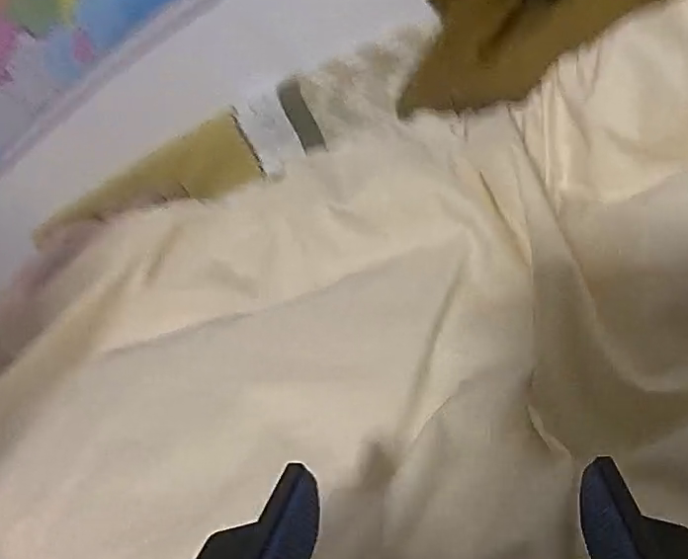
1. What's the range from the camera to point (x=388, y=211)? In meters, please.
That's 0.219 meters.
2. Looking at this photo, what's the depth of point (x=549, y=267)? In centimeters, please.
15.9 centimeters from the camera.
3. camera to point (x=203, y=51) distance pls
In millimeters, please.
That's 485 millimeters.
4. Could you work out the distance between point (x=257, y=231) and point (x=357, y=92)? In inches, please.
About 8.4 inches apart.
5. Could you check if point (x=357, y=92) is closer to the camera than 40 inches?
Yes
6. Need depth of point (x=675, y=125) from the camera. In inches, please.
Its depth is about 6.0 inches.
